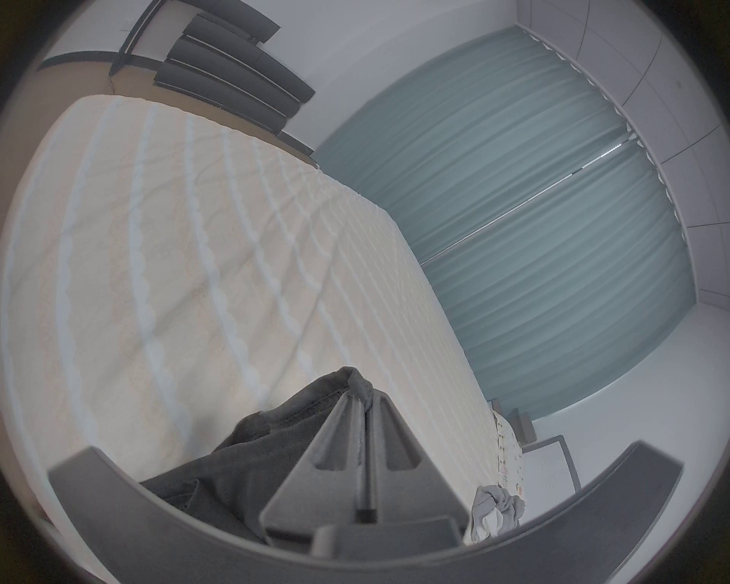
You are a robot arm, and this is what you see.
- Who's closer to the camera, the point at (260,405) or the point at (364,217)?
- The point at (260,405) is closer.
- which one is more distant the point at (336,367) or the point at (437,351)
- The point at (437,351).
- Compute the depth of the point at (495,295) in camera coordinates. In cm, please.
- Looks like 130.0 centimeters.
